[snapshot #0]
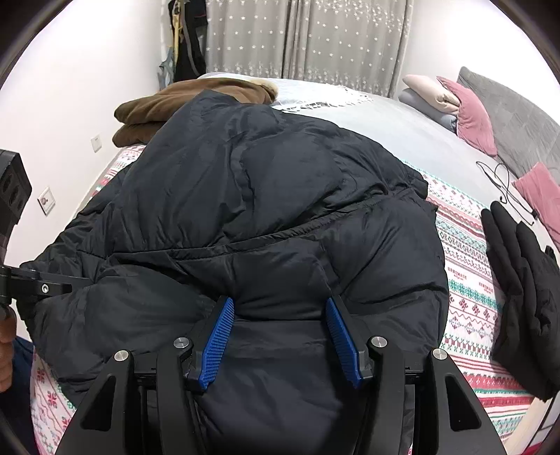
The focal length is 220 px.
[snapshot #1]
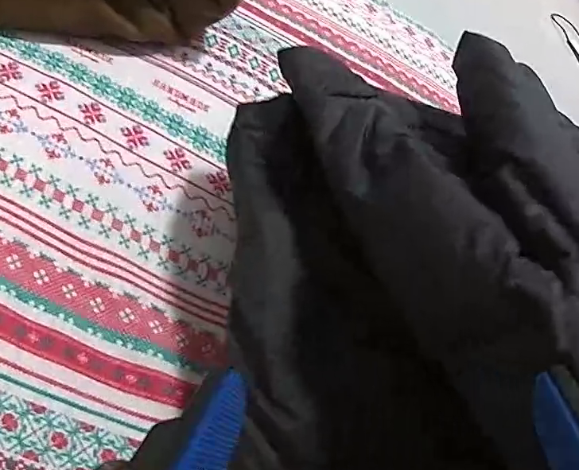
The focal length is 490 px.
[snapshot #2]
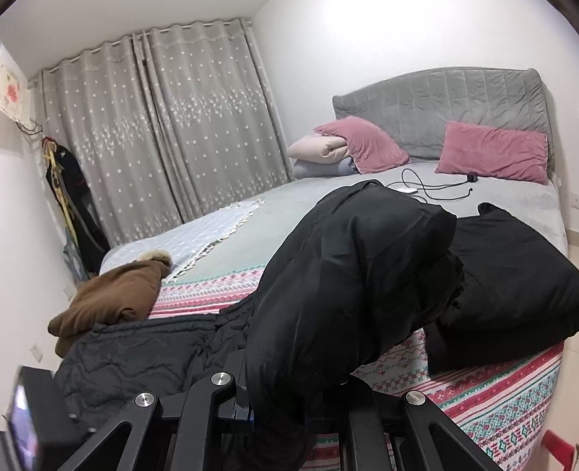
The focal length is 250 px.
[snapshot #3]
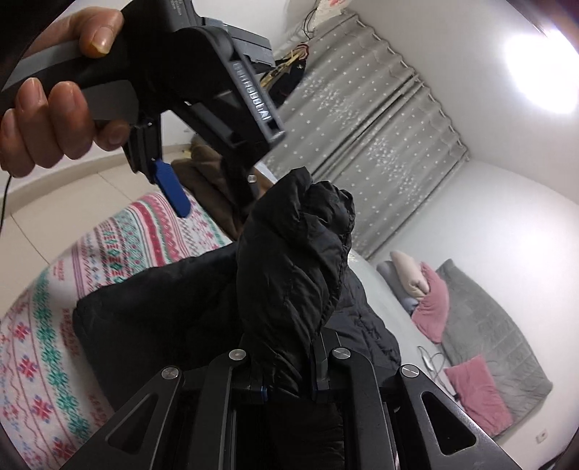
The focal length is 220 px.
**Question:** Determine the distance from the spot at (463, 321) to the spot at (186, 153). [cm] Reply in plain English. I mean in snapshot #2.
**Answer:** The spot at (463, 321) and the spot at (186, 153) sit about 253.1 cm from each other.

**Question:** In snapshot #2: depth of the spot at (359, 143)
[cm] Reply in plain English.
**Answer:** The estimated depth of the spot at (359, 143) from the camera is 158.6 cm.

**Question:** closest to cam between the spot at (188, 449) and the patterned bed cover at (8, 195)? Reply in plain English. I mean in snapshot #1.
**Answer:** When the spot at (188, 449) and the patterned bed cover at (8, 195) are compared by distance to the camera, the closer is the spot at (188, 449).

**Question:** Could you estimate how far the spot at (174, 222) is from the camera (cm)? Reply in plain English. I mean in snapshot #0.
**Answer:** The camera's distance to the spot at (174, 222) comes out to 11.8 cm.

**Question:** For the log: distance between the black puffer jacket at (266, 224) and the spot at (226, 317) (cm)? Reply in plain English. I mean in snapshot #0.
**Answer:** The 3D distance between the black puffer jacket at (266, 224) and the spot at (226, 317) comes to 5.3 cm.

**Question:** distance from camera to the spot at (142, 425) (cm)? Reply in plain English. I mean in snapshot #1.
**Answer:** The spot at (142, 425) appears at a camera distance of 19.5 cm.

